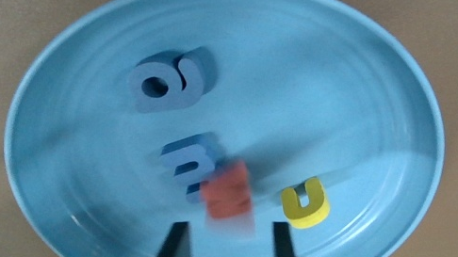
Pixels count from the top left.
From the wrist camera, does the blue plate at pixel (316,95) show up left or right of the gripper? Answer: right
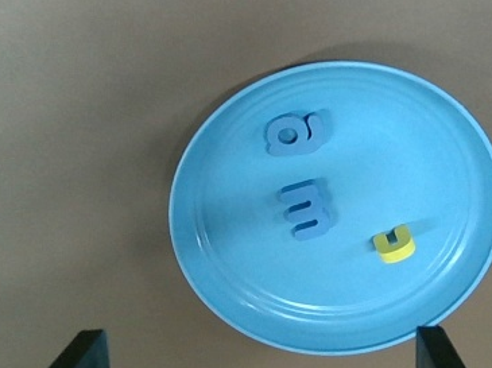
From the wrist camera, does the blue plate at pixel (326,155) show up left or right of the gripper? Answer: right
